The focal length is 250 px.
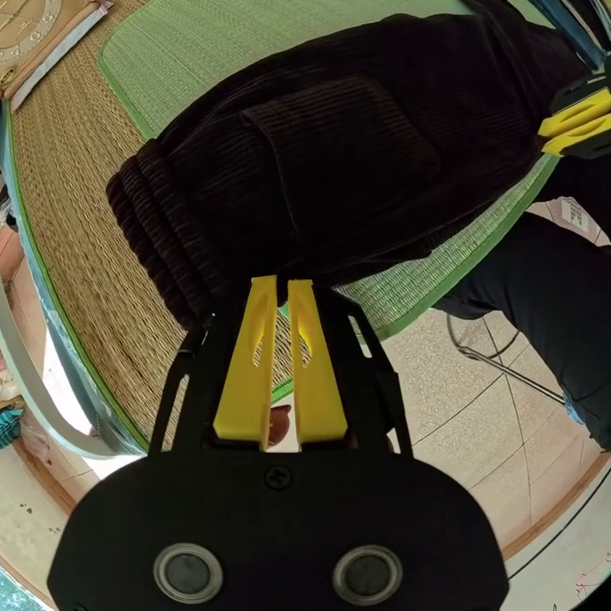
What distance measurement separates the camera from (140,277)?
25.6 cm

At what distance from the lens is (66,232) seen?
277 millimetres

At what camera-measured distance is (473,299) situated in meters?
0.411

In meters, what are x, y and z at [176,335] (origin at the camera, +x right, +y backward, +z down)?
(-0.153, -0.272, 0.037)

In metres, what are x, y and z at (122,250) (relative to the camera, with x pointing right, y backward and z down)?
(-0.227, -0.254, -0.067)

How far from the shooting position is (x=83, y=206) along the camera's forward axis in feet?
0.888

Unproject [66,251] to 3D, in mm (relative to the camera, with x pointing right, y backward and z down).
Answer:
(-387, -281, -84)

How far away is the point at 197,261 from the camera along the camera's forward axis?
7.74 inches

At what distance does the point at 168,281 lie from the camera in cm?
20.0

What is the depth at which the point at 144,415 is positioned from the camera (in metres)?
0.322

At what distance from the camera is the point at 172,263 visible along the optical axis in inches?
7.70

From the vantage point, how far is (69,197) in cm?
26.9
